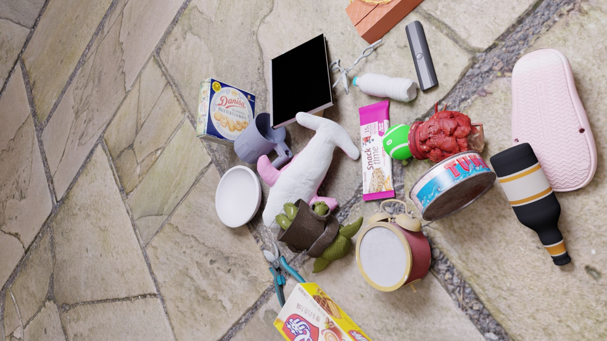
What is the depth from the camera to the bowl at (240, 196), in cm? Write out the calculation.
Edge pixels: (237, 165), (237, 227)
True span across the line of sight ~ 15.1 cm
Span in pixels = 227 - 165 = 62 px
Focal length ~ 440 px
Distance = focal length * true span / span in pixels = 440 * 15.1 / 62 = 107.2 cm
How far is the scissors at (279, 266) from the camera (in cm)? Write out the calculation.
Edge pixels: (271, 241), (304, 282)
True span across the line of sight ~ 11.7 cm
Span in pixels = sqrt((304 - 271)**2 + (282 - 241)**2) = 53 px
Distance = focal length * true span / span in pixels = 440 * 11.7 / 53 = 97.1 cm
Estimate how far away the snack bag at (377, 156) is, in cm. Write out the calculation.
Edge pixels: (372, 103), (379, 199)
True span across the line of sight ~ 19.0 cm
Span in pixels = sqrt((379 - 372)**2 + (199 - 103)**2) = 96 px
Distance = focal length * true span / span in pixels = 440 * 19.0 / 96 = 87.1 cm
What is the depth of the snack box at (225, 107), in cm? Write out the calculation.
Edge pixels: (225, 83), (225, 145)
True span across the line of sight ~ 15.1 cm
Span in pixels = 145 - 83 = 62 px
Distance = focal length * true span / span in pixels = 440 * 15.1 / 62 = 107.2 cm
